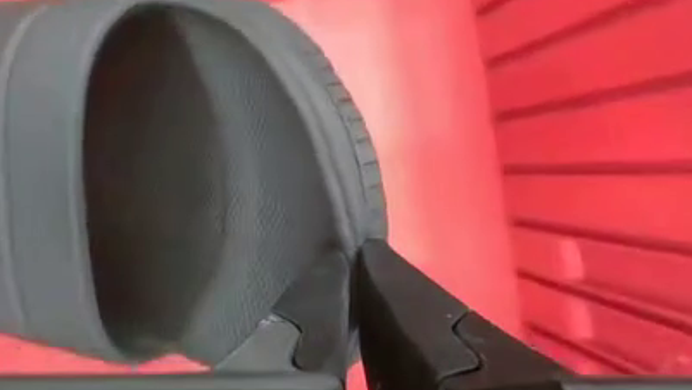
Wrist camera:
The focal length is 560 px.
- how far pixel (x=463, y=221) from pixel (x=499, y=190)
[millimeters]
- around 30 mm
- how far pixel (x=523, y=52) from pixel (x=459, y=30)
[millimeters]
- around 53 mm
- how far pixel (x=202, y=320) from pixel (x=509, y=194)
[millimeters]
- around 256 mm
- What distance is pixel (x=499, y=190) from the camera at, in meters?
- around 0.356 m
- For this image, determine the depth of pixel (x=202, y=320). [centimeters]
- around 13.0 cm
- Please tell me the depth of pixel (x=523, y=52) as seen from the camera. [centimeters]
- around 30.8 cm
